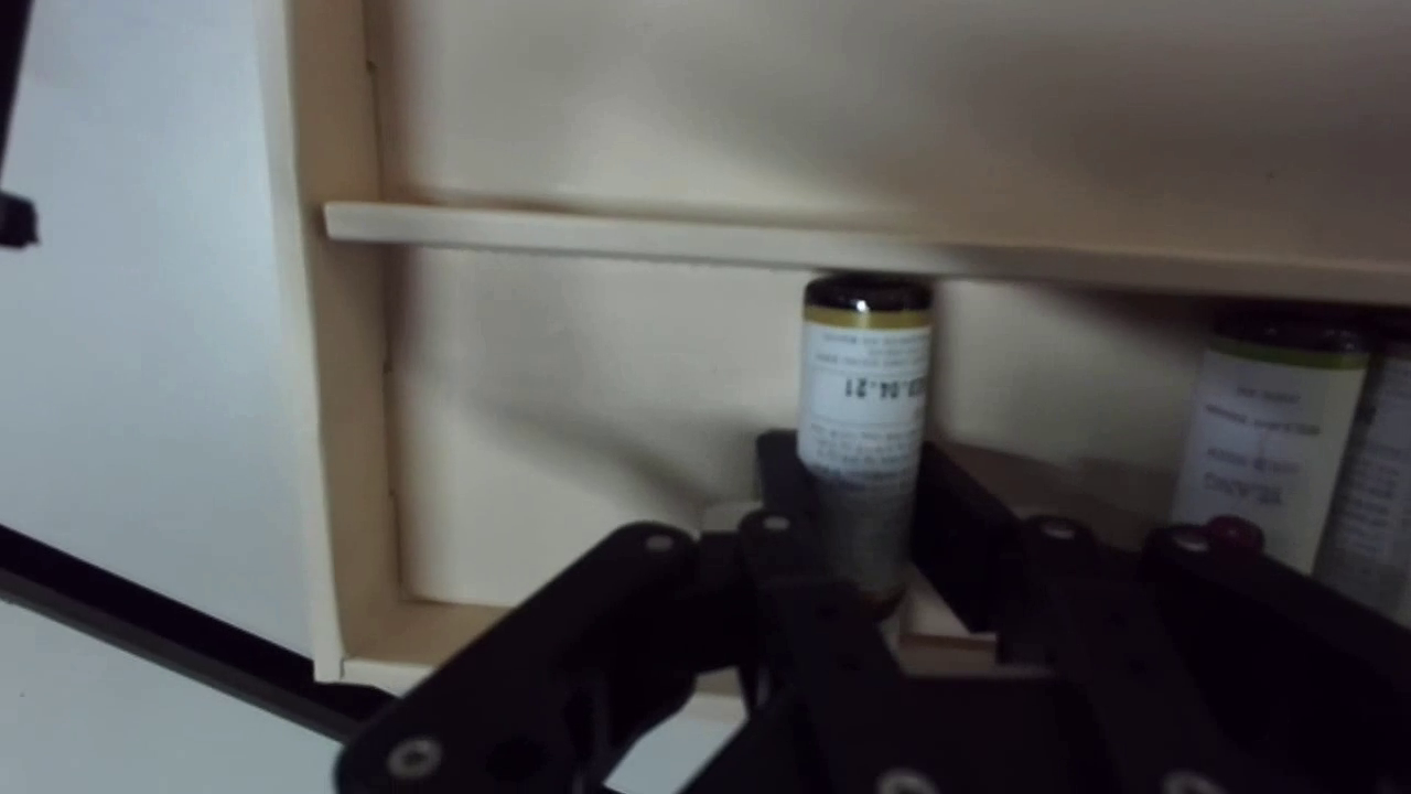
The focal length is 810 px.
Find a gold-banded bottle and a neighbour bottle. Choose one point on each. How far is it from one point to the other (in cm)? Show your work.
Gold-banded bottle: at (866, 375), depth ≈ 14.3 cm
Neighbour bottle: at (1375, 475), depth ≈ 15.0 cm
Offset in the image plane ≈ 9.7 cm
Depth offset = 15.0 - 14.3 = 0.7 cm
Distance = √(offset in the image plane² + depth offset²) = √(9.7² + 0.7²) = 9.7 cm
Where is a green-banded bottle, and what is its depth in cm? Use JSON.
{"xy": [1268, 437], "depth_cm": 14.6}
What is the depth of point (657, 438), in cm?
17.3
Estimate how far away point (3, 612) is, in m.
0.195
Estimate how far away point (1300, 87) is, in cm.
14.8
